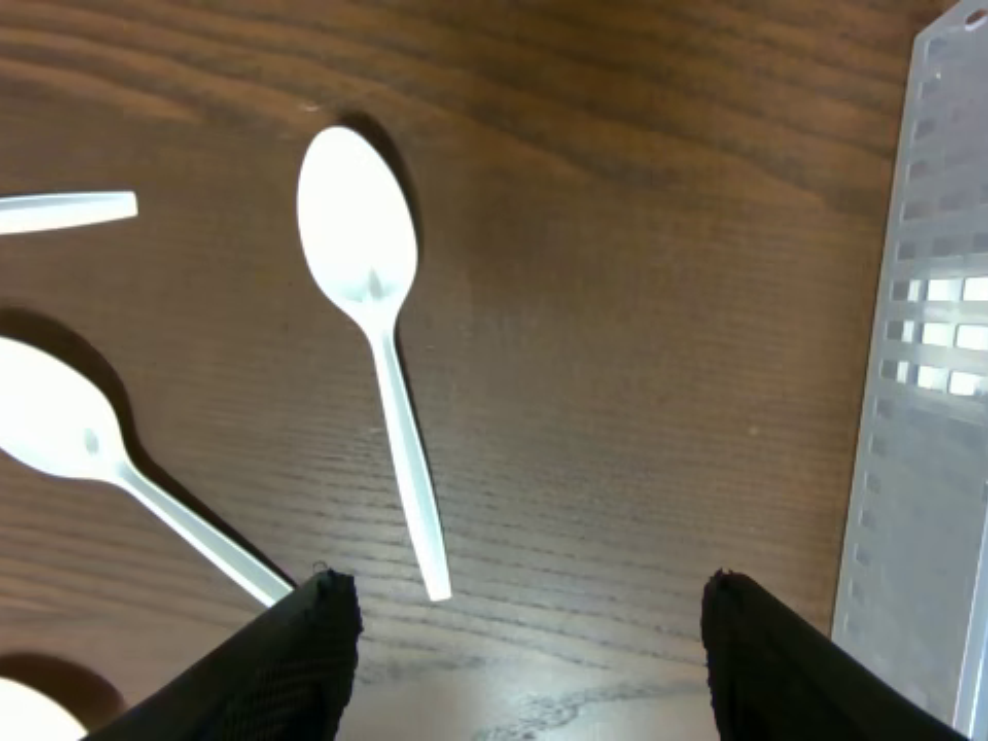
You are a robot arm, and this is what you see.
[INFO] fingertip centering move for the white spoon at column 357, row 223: Left 6 centimetres, then up 2 centimetres
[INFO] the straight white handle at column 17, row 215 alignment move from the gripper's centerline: Left 17 centimetres, then up 2 centimetres
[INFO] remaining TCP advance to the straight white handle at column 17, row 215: 16 centimetres
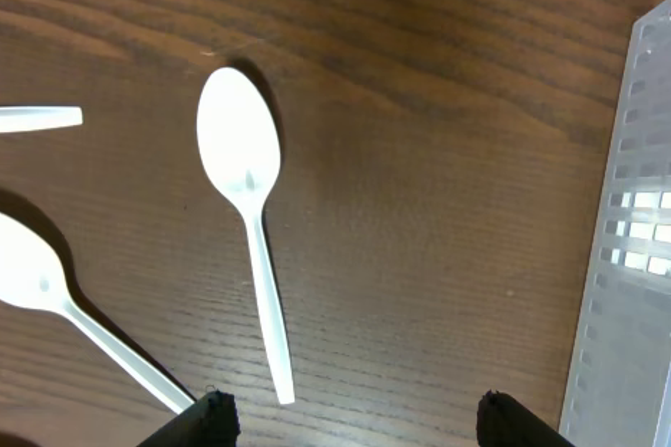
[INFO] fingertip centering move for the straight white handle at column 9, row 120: Left 17 centimetres, then up 3 centimetres
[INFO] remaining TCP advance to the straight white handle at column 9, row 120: 16 centimetres
